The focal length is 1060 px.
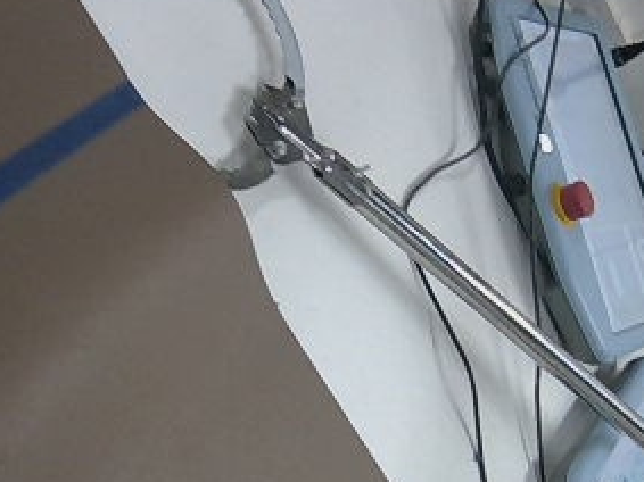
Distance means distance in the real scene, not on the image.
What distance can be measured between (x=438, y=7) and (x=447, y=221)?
0.178 m

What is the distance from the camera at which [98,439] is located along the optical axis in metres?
0.322

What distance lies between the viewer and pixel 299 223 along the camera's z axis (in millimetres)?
600

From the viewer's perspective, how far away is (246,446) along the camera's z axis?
1.206 feet

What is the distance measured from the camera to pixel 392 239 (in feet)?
2.083

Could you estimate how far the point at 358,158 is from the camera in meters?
0.668

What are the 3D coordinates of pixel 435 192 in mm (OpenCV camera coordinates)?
(78, -33, 730)

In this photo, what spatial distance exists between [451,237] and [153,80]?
264 mm

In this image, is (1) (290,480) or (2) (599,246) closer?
(1) (290,480)

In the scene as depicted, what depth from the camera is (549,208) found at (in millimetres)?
783

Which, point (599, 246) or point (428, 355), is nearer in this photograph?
point (428, 355)

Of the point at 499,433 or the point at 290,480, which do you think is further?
the point at 499,433

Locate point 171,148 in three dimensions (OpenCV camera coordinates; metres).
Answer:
(-0.053, -0.032, 0.384)

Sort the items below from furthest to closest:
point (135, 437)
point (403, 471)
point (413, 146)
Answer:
point (413, 146)
point (403, 471)
point (135, 437)

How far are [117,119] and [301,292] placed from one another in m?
0.231

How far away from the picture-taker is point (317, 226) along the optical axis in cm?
61.1

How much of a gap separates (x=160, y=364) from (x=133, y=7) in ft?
0.850

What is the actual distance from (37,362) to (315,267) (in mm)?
298

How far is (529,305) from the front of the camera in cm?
78.1

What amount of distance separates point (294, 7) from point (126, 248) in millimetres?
346

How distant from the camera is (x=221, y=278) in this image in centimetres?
38.4

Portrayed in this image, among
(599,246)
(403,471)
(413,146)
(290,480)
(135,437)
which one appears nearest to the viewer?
(135,437)

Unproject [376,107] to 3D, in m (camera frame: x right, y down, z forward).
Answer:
(0.036, -0.086, 0.701)
